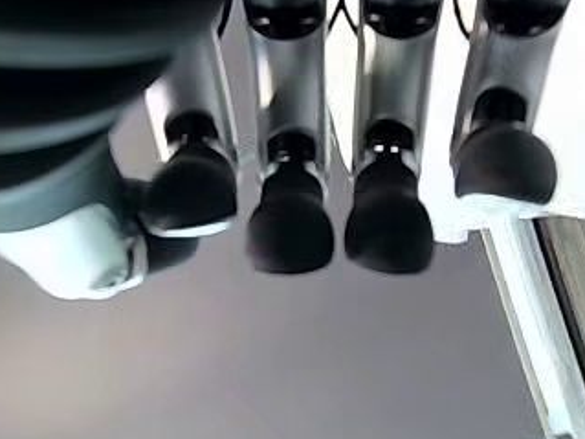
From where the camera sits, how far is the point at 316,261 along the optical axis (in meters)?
0.118

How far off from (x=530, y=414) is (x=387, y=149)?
0.969 meters

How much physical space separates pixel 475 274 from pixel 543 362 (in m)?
0.182

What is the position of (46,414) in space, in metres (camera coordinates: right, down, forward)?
(-0.386, 0.307, 0.915)

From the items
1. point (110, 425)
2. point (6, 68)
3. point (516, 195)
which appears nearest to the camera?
point (6, 68)

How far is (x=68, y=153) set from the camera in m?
0.076

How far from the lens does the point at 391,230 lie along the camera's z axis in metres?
0.113

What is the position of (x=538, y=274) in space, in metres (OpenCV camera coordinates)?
(0.399, 0.090, 0.921)

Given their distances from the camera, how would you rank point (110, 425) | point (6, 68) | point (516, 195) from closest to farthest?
point (6, 68)
point (516, 195)
point (110, 425)

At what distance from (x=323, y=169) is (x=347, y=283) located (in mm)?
815

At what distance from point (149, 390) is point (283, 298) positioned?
0.843ft

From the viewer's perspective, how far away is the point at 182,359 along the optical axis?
0.921m

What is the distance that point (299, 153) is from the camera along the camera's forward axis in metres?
0.131

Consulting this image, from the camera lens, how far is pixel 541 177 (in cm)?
10.5

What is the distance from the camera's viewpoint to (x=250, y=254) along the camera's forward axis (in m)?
0.121

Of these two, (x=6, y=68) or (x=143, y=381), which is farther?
(x=143, y=381)

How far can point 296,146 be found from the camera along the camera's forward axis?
0.131 m

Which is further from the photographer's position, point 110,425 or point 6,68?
point 110,425

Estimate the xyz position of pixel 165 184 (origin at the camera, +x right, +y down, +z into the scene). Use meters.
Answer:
(-0.024, -0.006, 0.110)

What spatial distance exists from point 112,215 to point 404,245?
0.054 m

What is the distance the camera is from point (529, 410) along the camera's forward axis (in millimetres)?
948

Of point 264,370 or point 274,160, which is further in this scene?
point 264,370

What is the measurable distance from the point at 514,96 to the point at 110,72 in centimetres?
7.6
